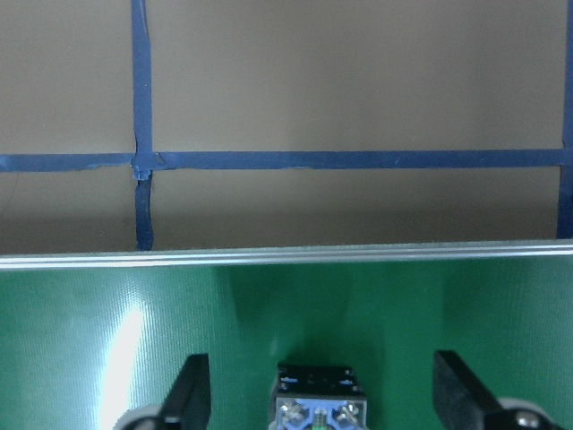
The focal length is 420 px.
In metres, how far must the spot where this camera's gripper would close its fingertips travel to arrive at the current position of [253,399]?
0.036

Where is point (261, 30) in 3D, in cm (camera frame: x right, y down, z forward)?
(-1.5, -10.2, 23.1)

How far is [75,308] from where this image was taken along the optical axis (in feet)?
0.569

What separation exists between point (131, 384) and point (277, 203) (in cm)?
11.7

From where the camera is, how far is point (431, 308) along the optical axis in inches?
6.89

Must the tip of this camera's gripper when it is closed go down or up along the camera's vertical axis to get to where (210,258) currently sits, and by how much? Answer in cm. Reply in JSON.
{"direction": "up", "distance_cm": 3.9}

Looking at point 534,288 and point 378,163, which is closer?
point 534,288

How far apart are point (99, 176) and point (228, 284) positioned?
0.115m

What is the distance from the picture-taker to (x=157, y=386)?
0.578 ft

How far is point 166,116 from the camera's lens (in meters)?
0.234

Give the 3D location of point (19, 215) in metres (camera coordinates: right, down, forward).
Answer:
(-0.153, 0.000, 0.236)

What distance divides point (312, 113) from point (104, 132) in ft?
0.384

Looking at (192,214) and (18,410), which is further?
(192,214)

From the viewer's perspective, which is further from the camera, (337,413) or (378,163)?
(378,163)

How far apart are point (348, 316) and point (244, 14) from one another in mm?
170

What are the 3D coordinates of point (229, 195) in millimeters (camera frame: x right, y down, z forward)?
(-34, -11, 238)

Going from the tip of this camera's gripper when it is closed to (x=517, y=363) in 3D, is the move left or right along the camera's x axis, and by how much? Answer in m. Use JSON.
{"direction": "right", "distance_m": 0.086}

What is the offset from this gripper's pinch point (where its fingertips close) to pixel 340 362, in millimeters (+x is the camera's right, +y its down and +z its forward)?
(10, 5, 17)

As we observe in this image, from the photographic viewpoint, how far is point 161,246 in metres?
0.240

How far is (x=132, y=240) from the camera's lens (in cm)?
23.9

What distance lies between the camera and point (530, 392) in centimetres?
17.7

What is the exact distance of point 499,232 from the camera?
24.3 cm

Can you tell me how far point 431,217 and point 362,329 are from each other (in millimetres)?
96

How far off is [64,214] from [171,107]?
0.282 ft

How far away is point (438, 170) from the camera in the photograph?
0.239 metres
